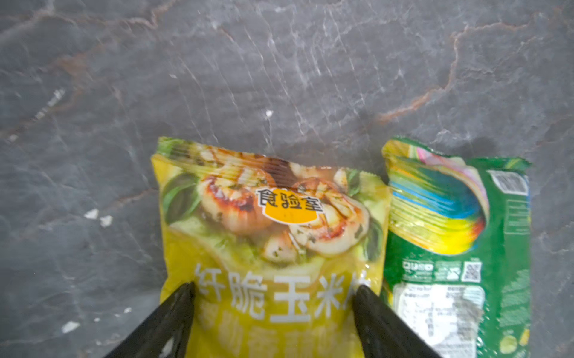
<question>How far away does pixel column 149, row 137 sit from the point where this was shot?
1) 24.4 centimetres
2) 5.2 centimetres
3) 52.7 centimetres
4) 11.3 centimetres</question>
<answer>4</answer>
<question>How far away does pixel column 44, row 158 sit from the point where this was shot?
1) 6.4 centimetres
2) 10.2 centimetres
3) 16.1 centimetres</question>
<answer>2</answer>
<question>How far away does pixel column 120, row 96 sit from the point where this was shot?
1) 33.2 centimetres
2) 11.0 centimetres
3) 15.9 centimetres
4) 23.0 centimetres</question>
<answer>2</answer>
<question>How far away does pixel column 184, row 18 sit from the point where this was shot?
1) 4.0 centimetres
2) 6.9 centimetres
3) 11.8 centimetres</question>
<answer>3</answer>
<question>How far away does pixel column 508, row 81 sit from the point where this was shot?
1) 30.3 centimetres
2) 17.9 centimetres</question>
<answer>2</answer>
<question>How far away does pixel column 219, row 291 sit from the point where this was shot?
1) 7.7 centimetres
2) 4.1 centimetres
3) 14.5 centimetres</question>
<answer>1</answer>
